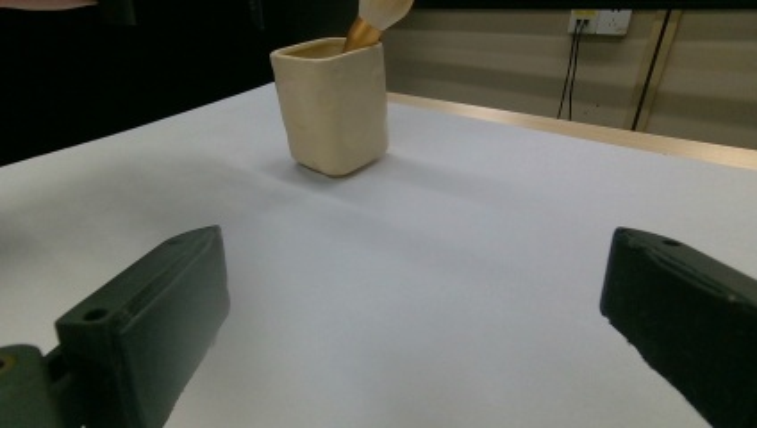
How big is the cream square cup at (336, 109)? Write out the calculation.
Actual span ≈ 13.6 cm
Edge pixels: (324, 40), (348, 174)
Span in pixels = √((348 - 324)² + (174 - 40)²) = 136 px
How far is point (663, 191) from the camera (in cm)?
30.5
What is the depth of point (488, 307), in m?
0.221
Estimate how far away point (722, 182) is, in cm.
31.0
